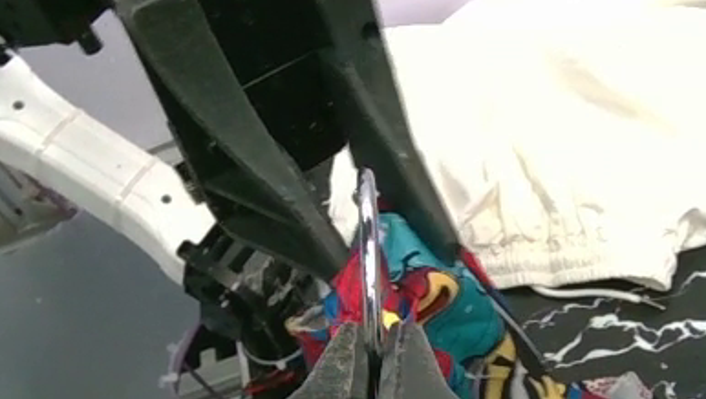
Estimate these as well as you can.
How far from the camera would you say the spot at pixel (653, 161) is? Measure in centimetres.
Approx. 62.1 centimetres
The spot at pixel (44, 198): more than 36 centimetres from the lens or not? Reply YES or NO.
YES
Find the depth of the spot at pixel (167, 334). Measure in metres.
Approx. 0.710 metres
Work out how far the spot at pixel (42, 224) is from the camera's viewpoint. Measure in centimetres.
Approx. 87.0 centimetres
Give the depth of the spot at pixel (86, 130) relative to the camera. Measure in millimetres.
Approx. 570 millimetres
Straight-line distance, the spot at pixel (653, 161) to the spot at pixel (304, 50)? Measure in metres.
Approx. 0.433 metres
